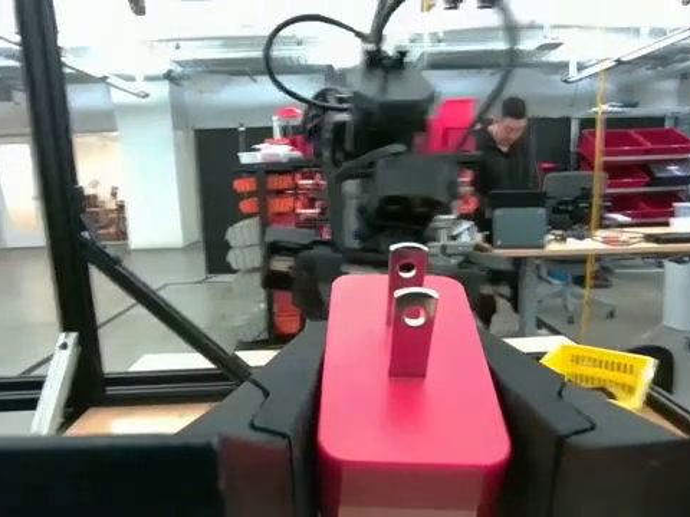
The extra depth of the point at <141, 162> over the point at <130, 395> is 421.3cm.
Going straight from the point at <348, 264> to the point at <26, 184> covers 541.7cm.
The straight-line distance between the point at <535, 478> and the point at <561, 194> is 310.8cm.
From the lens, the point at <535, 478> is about 6.6cm away.
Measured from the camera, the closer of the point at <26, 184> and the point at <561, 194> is the point at <561, 194>.
